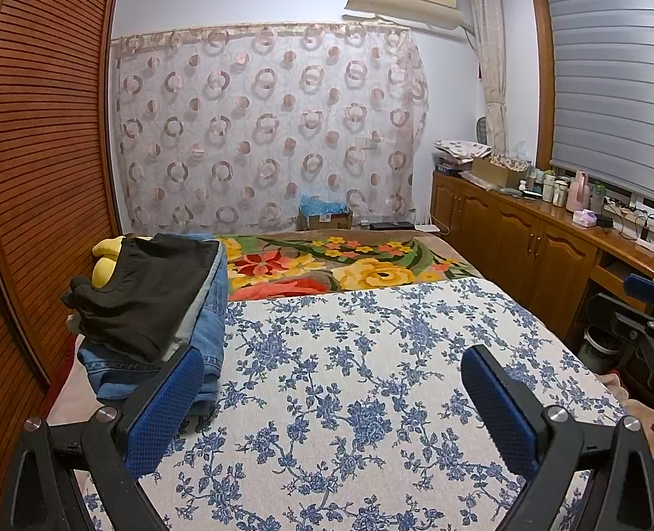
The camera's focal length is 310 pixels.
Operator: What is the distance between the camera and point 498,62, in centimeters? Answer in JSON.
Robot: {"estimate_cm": 157.7}
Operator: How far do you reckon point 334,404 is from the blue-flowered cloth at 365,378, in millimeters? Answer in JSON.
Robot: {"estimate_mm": 56}
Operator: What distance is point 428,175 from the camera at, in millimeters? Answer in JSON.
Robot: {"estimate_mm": 2208}
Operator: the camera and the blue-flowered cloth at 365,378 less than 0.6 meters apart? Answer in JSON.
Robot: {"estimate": true}
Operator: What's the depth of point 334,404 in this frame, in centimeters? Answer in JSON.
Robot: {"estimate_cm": 32.1}
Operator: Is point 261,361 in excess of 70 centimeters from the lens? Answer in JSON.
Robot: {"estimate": false}
